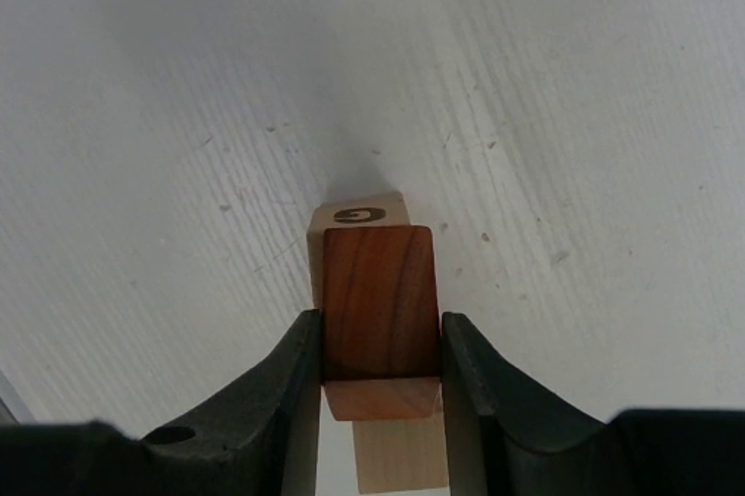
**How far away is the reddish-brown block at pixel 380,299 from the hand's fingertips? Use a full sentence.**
The Euclidean distance from the gripper fingertips to the reddish-brown block at pixel 380,299 is 8 mm.

